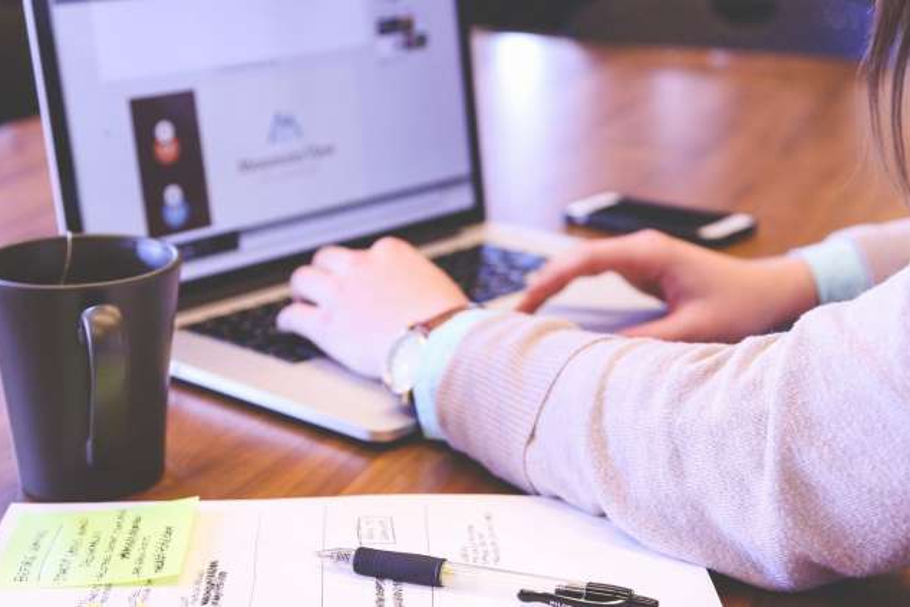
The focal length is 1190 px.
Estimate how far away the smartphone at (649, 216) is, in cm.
121.9
